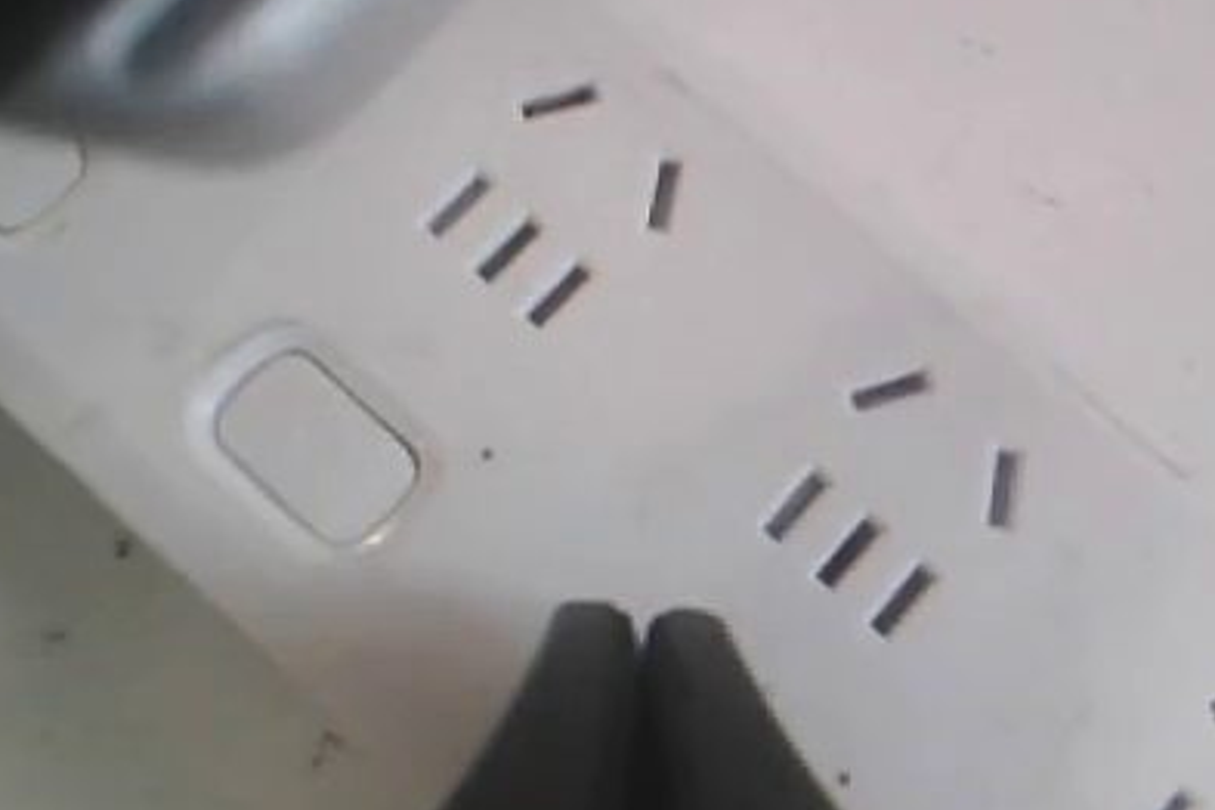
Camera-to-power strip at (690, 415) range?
14.4 cm

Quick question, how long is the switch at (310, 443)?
1.9 cm

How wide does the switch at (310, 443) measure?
1.1 cm

